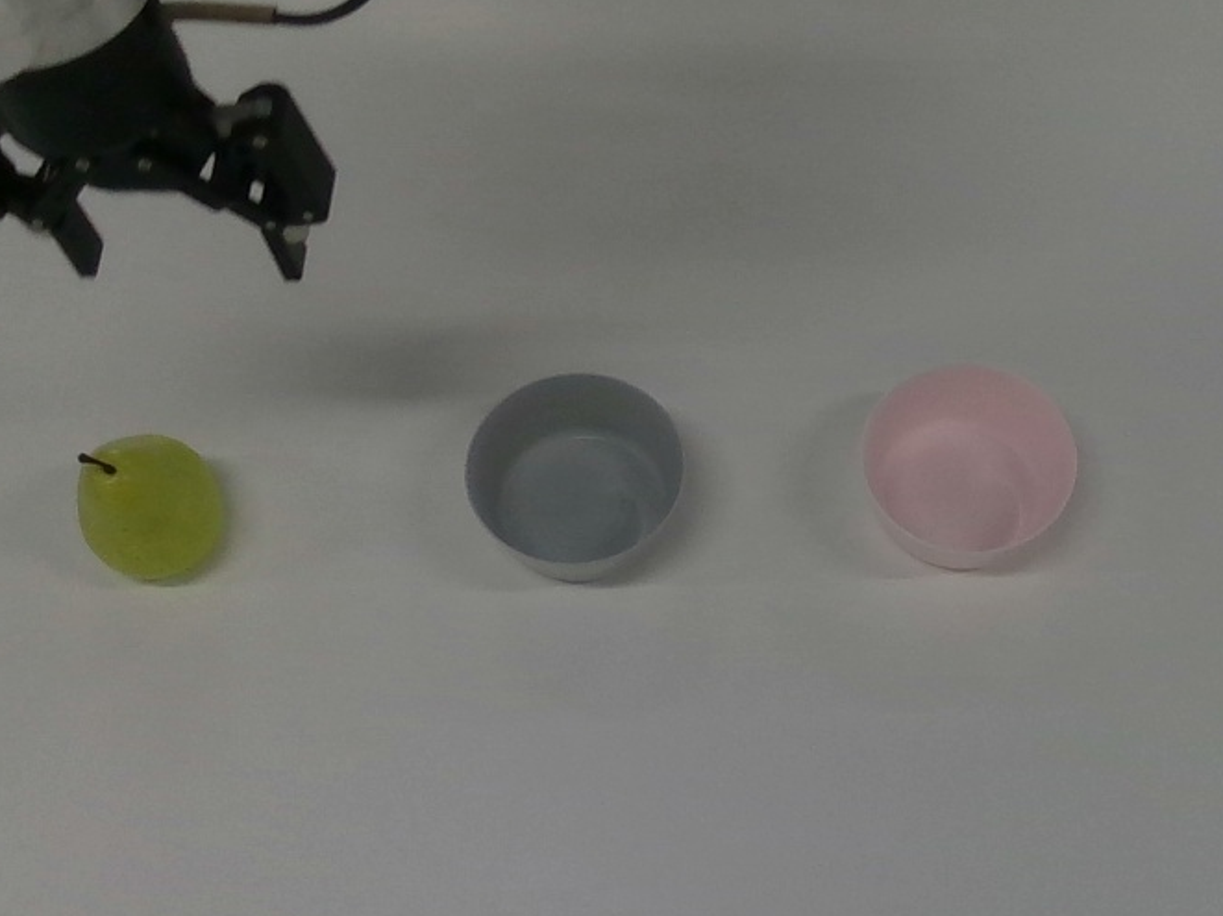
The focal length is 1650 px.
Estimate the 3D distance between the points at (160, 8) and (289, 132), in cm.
6.9
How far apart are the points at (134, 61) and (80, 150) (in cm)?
4.4
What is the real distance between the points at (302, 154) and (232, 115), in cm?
3.3
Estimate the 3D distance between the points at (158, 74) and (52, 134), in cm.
4.5
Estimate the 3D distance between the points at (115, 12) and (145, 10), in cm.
3.8
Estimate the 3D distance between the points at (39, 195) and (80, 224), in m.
0.05
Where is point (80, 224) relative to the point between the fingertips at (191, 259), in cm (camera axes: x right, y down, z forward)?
-4.3, -1.3, -1.7
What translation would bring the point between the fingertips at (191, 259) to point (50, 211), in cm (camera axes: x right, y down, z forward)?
-4.1, -1.1, -5.1
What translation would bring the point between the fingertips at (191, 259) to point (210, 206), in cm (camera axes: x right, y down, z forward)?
3.1, -1.1, -6.3
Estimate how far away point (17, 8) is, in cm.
55.6
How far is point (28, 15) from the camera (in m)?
0.56
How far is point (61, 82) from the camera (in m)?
0.60
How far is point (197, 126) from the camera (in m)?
0.66
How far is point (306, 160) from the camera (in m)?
0.69
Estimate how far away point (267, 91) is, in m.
0.66
